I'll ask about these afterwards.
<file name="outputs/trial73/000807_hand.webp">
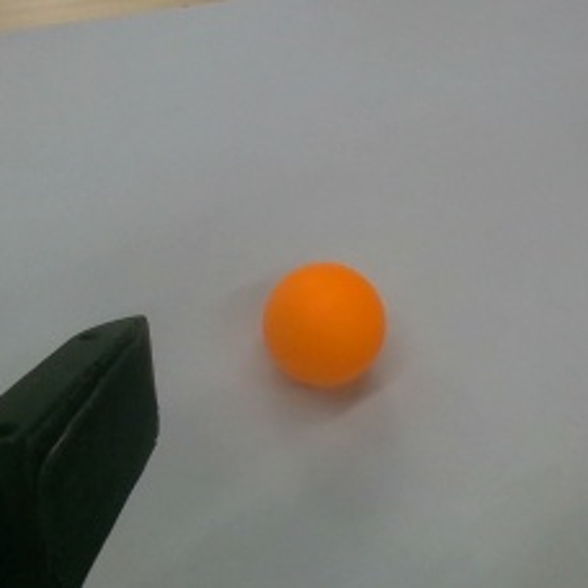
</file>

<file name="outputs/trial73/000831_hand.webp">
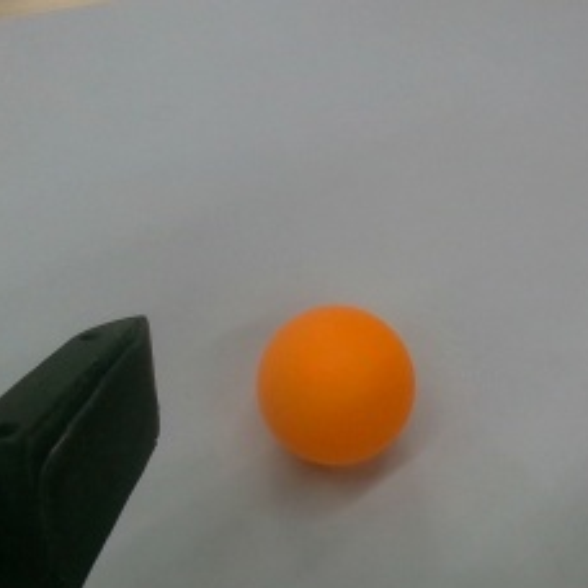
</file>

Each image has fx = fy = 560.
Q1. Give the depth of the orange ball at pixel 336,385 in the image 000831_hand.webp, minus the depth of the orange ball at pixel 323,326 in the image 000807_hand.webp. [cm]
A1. -4.0 cm

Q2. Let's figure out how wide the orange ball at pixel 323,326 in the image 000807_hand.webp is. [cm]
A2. 3.8 cm

